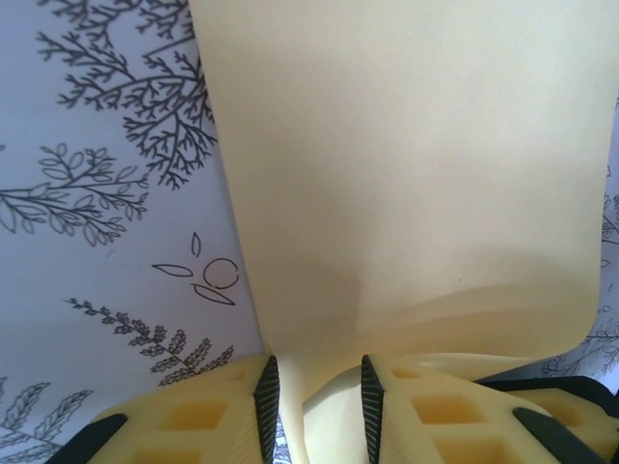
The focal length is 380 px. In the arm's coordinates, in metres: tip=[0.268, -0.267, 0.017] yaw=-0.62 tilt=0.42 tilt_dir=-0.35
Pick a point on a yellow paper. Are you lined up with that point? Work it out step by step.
Yellow paper: at (416, 144)
Going straight down, the gripper lands at: (316, 364)
Error right in the picture ≈ 0.025 m
Error up in the picture ≈ 0.054 m
Picture right, in the arm's axes = (cos(yaw), sin(yaw)) = (cos(-0.62), sin(-0.62)) = (0.814, -0.581)
Picture up, in the arm's axes = (-sin(yaw), cos(yaw)) = (0.581, 0.814)
Move = error right × picture right + error up × picture up = 0.025 × (0.814, -0.581) + 0.054 × (0.581, 0.814) = (0.052, 0.029) m
New position = tip + move = (0.268, -0.267) + (0.052, 0.029) = (0.320, -0.238) m
Distance to move = √(0.052² + 0.029²) = 0.060 m
Lined up (within 0.02 m)? 0.060 ≥ 0.02, so no
